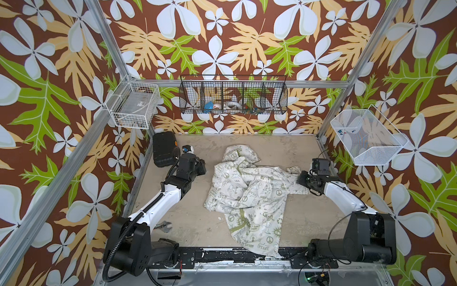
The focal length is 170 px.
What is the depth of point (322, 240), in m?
0.637
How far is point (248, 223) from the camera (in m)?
0.801
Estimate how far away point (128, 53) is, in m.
0.851
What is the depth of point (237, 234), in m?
0.818
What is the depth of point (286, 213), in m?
0.874
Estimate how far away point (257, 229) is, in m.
0.825
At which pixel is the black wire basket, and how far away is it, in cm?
(223, 93), 99.1 cm
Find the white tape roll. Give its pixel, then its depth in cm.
(239, 105), 99.2 cm
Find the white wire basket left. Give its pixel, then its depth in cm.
(133, 103), 87.7 cm
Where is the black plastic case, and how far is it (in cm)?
(165, 150), 106.5 cm
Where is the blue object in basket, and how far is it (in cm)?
(209, 105), 94.5 cm
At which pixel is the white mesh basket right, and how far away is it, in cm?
(368, 139), 83.3 cm
